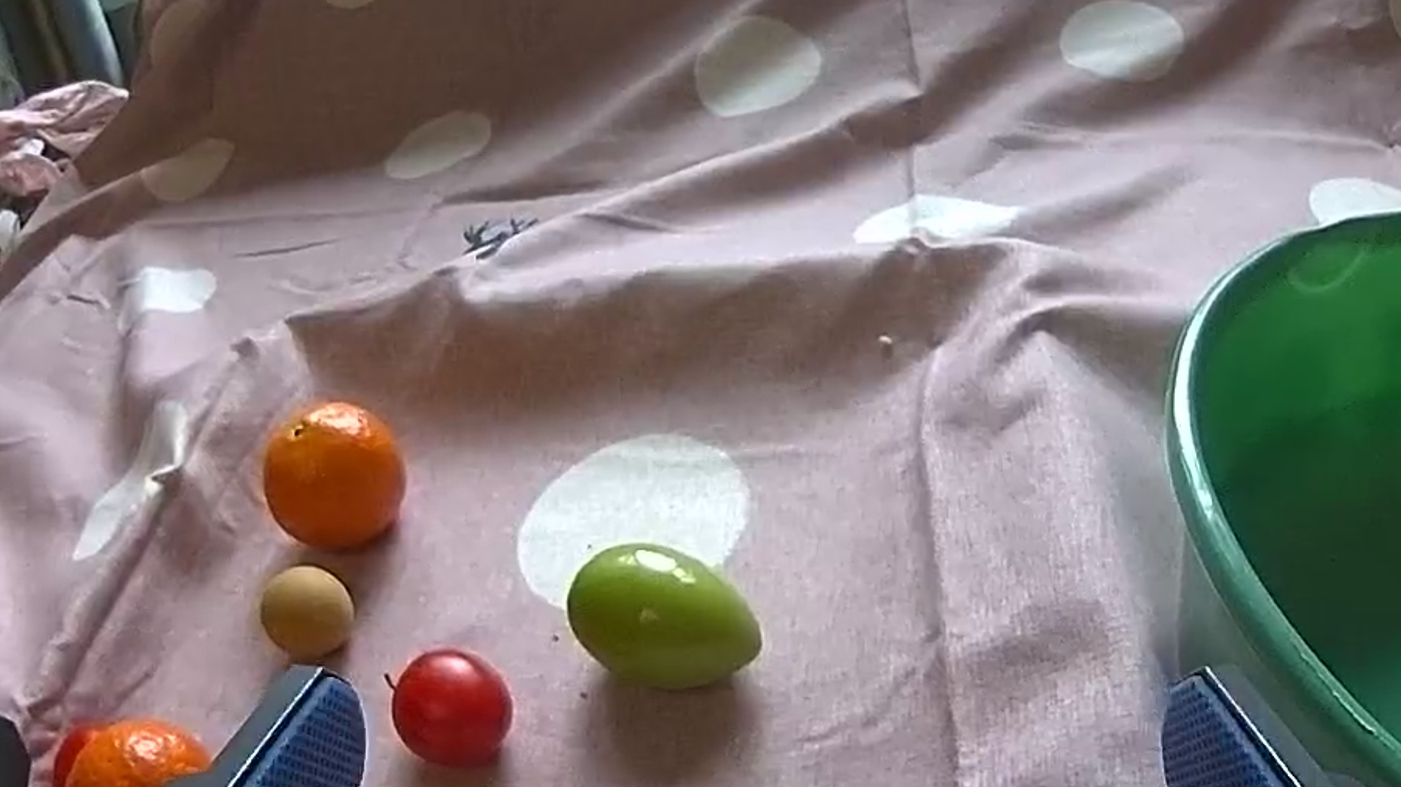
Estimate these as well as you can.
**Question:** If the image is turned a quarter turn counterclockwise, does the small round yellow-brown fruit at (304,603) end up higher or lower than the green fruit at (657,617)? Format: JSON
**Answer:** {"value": "lower"}

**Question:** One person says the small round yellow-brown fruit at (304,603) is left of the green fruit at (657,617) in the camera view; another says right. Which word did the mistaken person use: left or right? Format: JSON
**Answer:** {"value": "right"}

